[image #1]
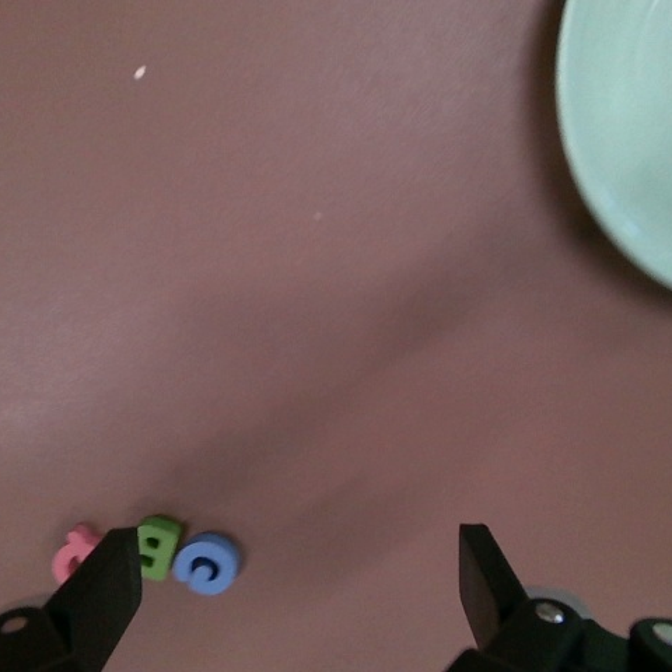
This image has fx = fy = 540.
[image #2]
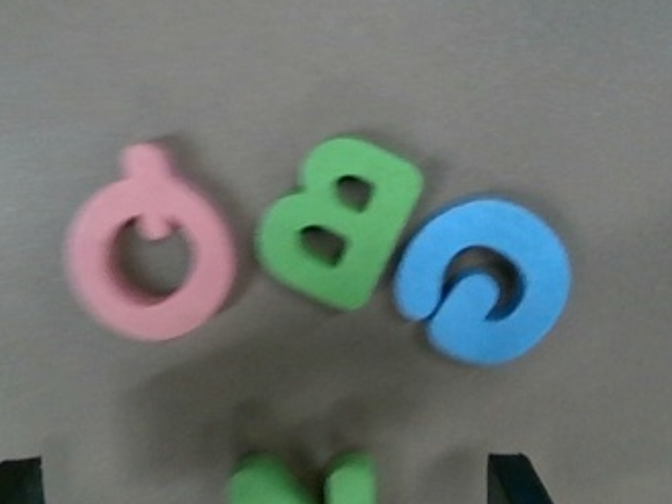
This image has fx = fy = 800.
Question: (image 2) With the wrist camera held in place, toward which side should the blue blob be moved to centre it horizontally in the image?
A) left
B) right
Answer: A) left

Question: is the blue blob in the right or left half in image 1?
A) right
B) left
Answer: B) left

